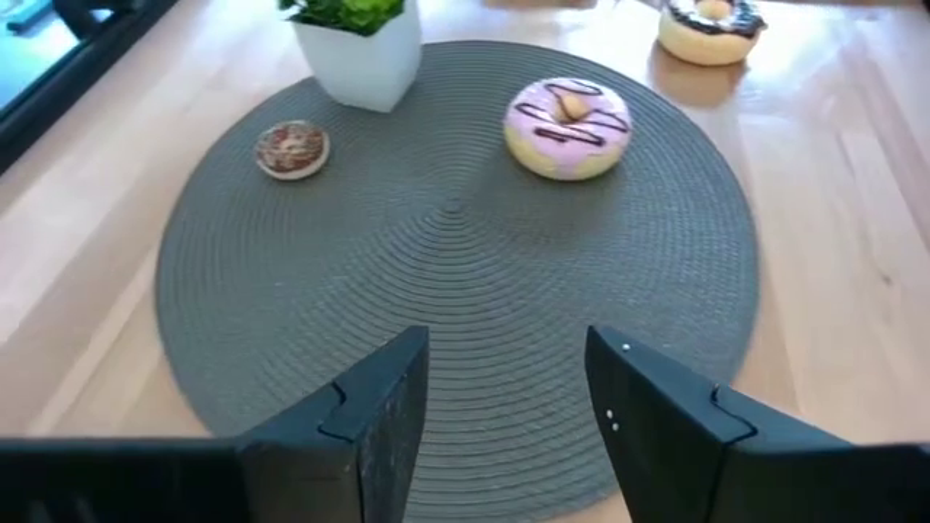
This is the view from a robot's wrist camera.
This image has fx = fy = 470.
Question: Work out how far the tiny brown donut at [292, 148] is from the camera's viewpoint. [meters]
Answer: 0.318 m or so.

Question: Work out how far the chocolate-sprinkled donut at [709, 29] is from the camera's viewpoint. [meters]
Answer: 0.380 m or so.

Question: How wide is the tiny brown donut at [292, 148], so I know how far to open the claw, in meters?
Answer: Probably around 0.050 m.

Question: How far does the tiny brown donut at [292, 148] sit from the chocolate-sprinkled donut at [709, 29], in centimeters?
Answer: 34.1 cm or so.

